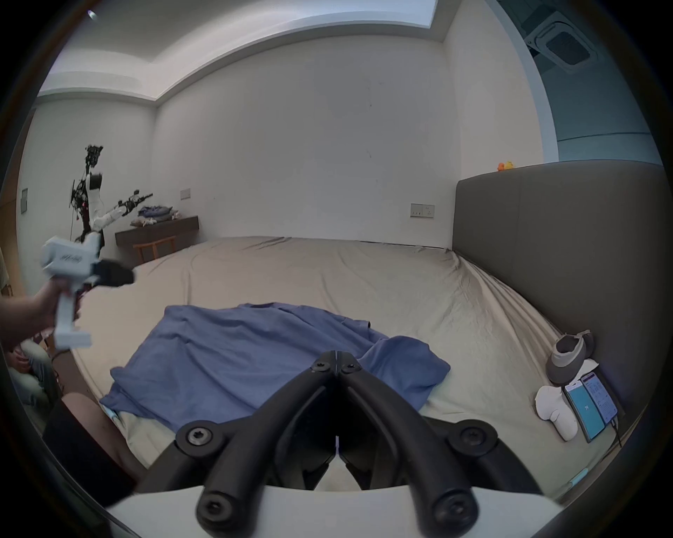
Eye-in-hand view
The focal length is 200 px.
> How far does the shirt @ (256, 356) sit from the point at (444, 305)?
A. 52 centimeters
B. 35 centimeters
A
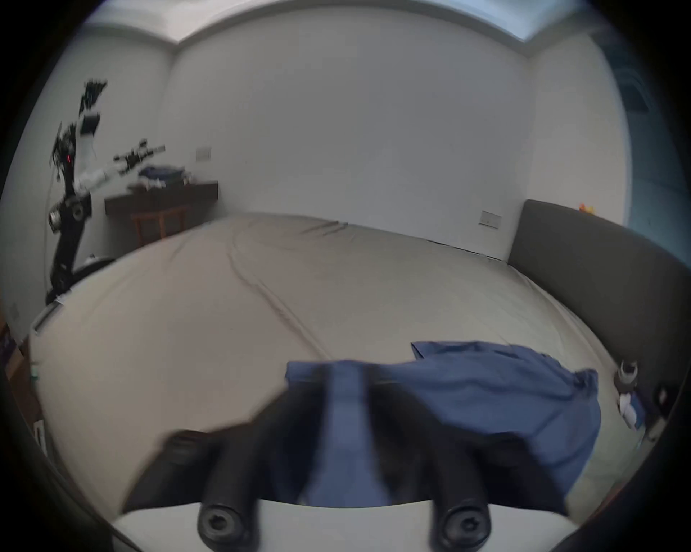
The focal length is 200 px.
> How far does the shirt @ (486, 392) sit from the point at (449, 194)?
A. 87 centimeters
B. 123 centimeters
C. 172 centimeters
B
